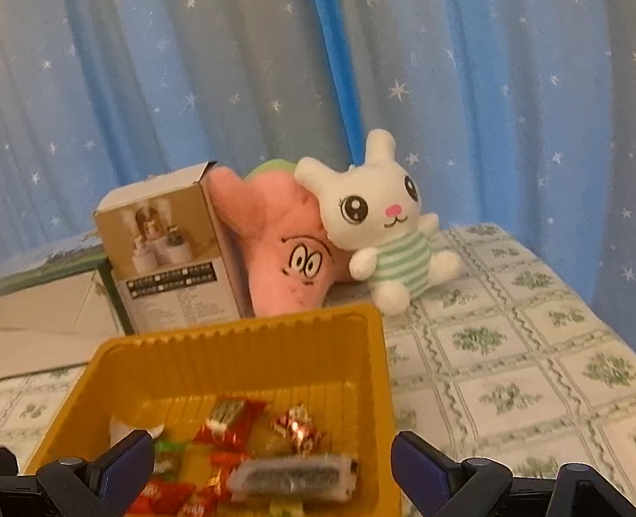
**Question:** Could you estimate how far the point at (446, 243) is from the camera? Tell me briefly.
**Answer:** 64.1cm.

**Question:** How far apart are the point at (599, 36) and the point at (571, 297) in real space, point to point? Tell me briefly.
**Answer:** It's about 44.9cm.

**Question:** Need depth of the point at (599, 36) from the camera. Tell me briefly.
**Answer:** Around 55.7cm.

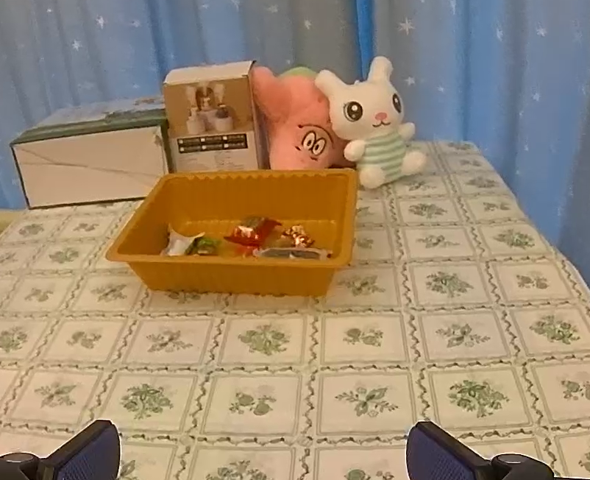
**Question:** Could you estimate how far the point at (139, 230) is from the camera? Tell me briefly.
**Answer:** 66.8cm.

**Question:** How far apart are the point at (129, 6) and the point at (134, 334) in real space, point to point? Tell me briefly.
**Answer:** It's about 81.9cm.

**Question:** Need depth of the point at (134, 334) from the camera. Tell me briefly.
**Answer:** Around 58.2cm.

